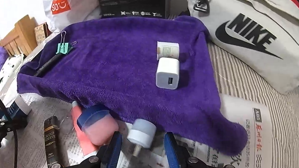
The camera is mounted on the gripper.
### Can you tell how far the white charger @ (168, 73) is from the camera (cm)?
13.7cm.

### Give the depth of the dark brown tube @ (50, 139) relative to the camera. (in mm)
118mm.

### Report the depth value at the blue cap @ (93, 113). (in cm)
11.9cm.

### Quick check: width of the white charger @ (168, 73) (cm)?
2.6cm.

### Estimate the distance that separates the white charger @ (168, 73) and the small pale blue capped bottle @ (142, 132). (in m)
0.070m.

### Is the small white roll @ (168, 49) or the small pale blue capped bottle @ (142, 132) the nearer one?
The small pale blue capped bottle.

